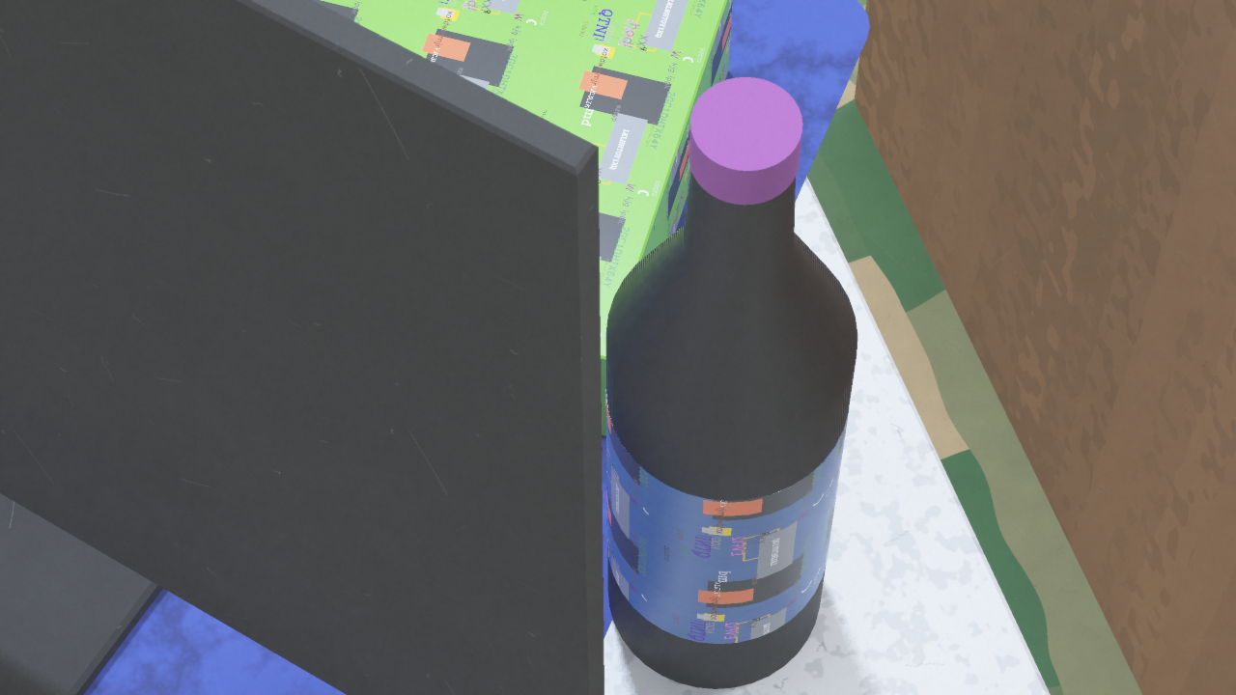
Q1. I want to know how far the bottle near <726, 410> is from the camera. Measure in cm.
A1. 85.3 centimeters.

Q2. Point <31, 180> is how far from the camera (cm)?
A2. 72.5 centimeters.

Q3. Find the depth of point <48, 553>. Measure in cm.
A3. 103.9 centimeters.

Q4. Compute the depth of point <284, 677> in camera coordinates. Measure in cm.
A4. 102.6 centimeters.

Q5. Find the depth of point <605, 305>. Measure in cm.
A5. 103.1 centimeters.

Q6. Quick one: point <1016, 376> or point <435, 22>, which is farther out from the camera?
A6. Point <1016, 376>.

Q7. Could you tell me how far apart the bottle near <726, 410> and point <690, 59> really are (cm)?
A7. 26.1 centimeters.

